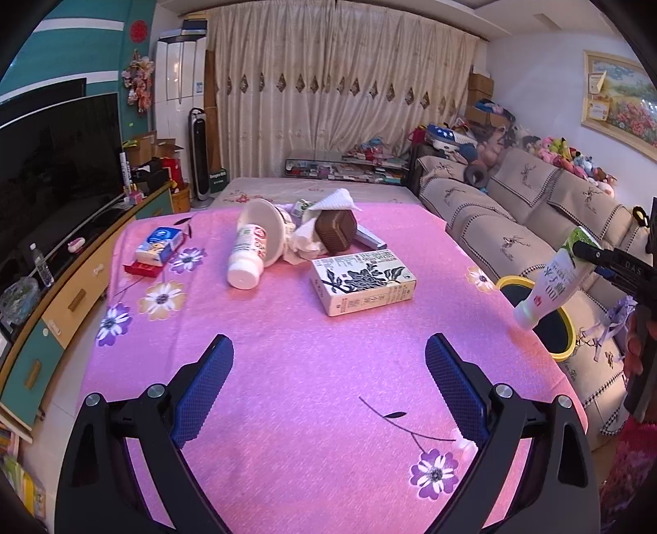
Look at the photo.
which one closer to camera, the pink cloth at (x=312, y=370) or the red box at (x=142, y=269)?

the pink cloth

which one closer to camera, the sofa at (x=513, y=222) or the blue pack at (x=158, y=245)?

the blue pack

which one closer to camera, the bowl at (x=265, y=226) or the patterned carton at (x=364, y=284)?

the patterned carton

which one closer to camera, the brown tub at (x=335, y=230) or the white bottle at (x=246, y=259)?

the white bottle

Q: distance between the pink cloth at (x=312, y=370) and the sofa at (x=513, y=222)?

roughly 174.2 cm

